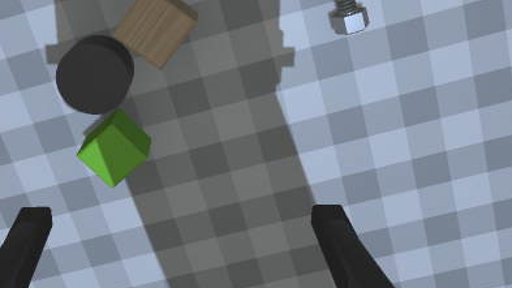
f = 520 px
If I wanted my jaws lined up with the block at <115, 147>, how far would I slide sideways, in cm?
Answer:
Left: 3.5 cm.
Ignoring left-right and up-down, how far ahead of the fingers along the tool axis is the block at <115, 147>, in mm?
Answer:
103 mm.
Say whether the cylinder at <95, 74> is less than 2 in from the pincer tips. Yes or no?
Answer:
No.
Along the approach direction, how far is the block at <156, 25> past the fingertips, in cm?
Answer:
10.0 cm.
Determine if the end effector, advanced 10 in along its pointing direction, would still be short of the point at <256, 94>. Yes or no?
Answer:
No.
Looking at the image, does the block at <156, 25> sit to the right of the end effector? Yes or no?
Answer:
No.
